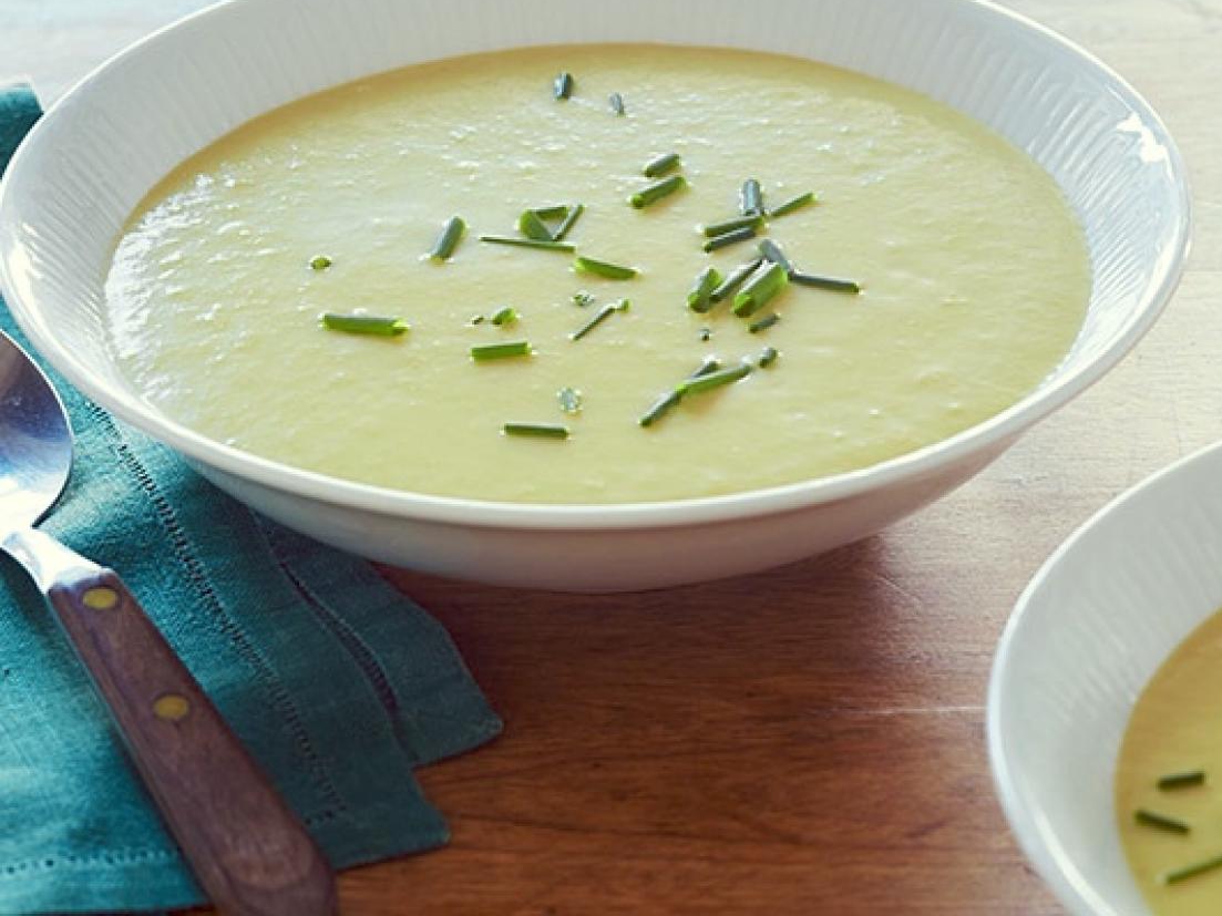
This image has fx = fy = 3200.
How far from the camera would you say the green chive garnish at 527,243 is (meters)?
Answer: The green chive garnish at 527,243 sits about 0.599 m away.
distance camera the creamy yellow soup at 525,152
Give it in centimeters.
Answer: Looks like 64.0 cm.
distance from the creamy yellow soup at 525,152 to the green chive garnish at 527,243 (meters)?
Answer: Roughly 0.045 m in a straight line.
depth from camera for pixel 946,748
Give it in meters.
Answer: Maybe 0.535 m.
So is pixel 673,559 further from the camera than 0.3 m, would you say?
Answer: yes
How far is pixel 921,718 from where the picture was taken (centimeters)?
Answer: Looks like 54.0 cm.
